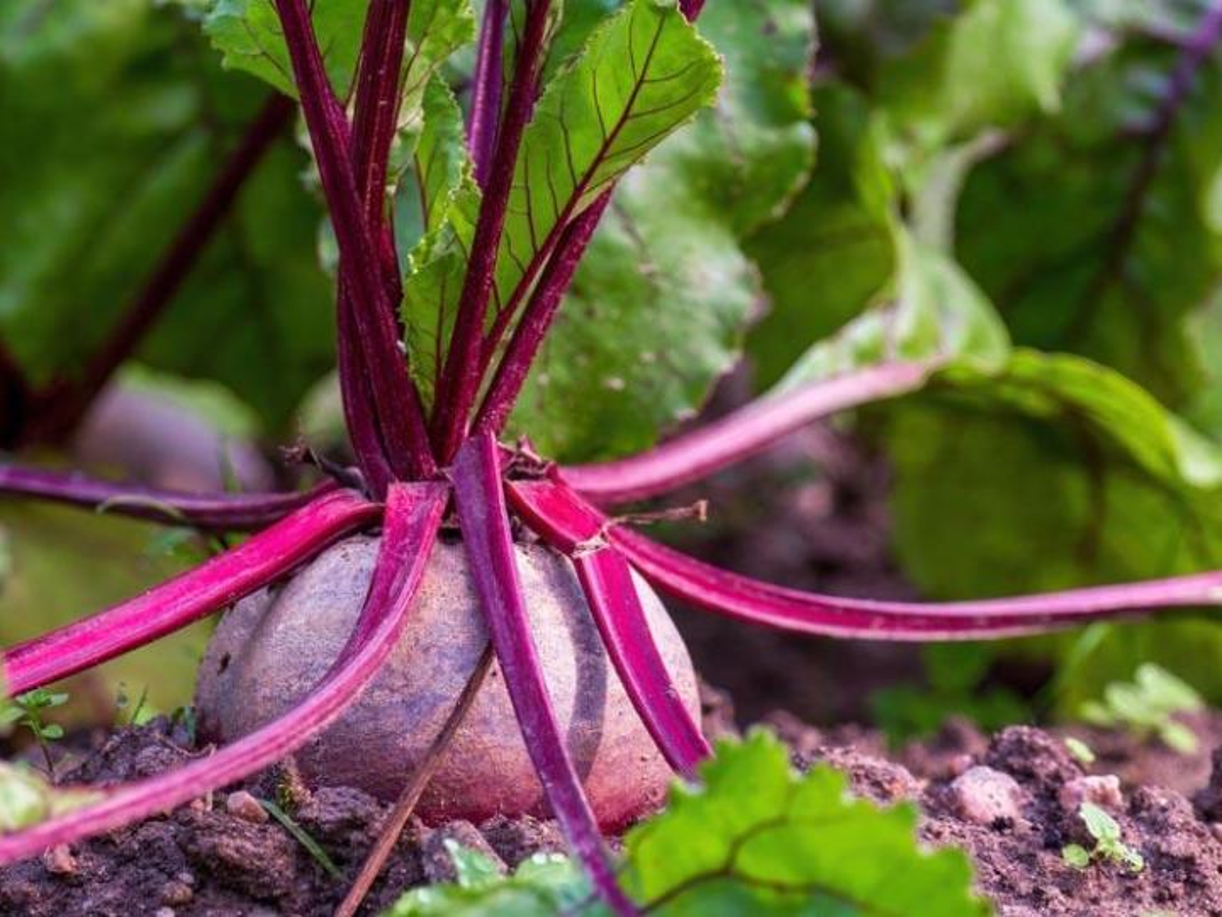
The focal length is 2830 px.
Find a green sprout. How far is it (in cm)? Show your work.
Pixel: (1148, 707)
Edge pixels: (1083, 703), (1202, 707)
Apparent size = sqrt((1202 - 1083)^2 + (707 - 703)^2) = 119 px
Actual size: about 2.5 cm
Depth = focal length * actual size / apparent size = 2830 * 2.5 / 119 = 59.5 cm
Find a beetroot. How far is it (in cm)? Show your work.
Pixel: (435, 681)
Edge pixels: (207, 651), (696, 715)
Apparent size = sqrt((696 - 207)^2 + (715 - 651)^2) = 493 px
Actual size: about 8.0 cm
Depth = focal length * actual size / apparent size = 2830 * 8.0 / 493 = 45.9 cm
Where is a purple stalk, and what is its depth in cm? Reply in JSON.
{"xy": [265, 739], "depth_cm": 41.5}
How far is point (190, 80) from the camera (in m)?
0.680
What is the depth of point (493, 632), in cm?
45.0
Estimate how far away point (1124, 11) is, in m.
0.713
